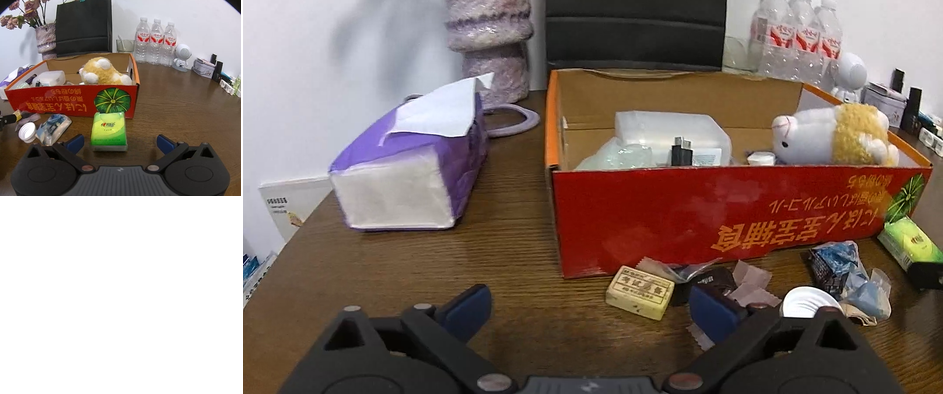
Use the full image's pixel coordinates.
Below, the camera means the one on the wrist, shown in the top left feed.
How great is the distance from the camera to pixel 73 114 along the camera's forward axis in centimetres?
20.1

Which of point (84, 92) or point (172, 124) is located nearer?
point (84, 92)

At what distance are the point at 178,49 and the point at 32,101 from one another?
0.57m

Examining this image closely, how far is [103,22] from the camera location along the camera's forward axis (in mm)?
334

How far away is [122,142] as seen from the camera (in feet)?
0.47

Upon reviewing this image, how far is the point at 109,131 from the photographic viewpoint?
15.8 cm

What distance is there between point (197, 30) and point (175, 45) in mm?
190

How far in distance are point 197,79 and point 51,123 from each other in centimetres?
53.6

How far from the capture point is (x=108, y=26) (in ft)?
1.13

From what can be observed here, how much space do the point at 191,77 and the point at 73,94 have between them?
477mm

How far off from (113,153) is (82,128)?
7.2cm

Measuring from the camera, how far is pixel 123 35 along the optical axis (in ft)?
1.52

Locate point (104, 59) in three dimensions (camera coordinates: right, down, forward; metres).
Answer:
(-0.029, -0.086, 0.182)

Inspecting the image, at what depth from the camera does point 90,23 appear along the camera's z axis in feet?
1.12

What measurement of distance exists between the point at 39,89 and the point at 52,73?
12.8cm

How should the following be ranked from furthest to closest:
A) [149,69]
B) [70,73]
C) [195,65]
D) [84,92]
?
[195,65]
[149,69]
[70,73]
[84,92]

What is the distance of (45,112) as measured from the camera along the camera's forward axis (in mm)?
202

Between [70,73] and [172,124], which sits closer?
[172,124]

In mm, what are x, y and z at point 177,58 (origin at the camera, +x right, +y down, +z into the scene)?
(280, -249, 460)

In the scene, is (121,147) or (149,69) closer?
(121,147)

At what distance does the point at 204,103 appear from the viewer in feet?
0.84

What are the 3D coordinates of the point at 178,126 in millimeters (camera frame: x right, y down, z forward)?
(110, 35, 192)

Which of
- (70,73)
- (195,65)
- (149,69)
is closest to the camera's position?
(70,73)
